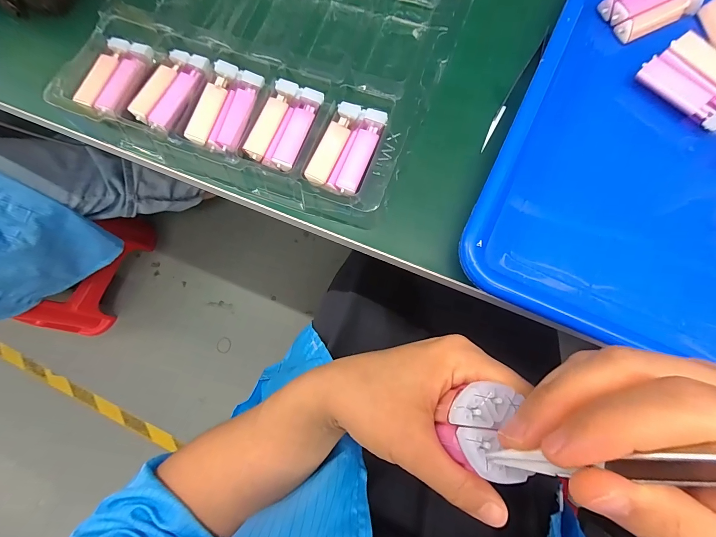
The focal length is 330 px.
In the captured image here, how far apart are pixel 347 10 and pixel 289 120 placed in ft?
0.421

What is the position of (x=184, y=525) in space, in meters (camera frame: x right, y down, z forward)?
(-0.109, 0.161, 0.206)

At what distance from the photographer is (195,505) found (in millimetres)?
211

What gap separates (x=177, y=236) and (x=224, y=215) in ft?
0.615

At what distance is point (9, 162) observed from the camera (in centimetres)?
59.3

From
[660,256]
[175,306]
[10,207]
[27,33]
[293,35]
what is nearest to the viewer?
[660,256]

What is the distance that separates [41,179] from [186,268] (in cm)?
47.6

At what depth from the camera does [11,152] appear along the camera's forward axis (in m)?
0.585

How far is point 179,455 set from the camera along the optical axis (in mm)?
238

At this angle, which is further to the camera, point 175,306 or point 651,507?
point 175,306

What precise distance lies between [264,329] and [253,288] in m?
0.133

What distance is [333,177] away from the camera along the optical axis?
245 millimetres

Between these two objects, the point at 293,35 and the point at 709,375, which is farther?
the point at 293,35

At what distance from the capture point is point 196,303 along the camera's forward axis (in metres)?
1.037

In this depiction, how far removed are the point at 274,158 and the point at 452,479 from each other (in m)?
0.232

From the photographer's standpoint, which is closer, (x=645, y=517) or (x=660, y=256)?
(x=645, y=517)

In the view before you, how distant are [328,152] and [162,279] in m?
1.034

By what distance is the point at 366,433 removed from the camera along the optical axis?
0.163 meters

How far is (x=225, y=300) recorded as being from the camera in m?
1.031

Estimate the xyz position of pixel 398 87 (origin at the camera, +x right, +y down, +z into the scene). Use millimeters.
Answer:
(34, -151, 275)

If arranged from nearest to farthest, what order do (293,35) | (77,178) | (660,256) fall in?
(660,256) < (293,35) < (77,178)

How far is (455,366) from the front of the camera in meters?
0.167

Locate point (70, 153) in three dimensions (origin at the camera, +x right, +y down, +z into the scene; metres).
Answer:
(-0.555, -0.222, 0.634)
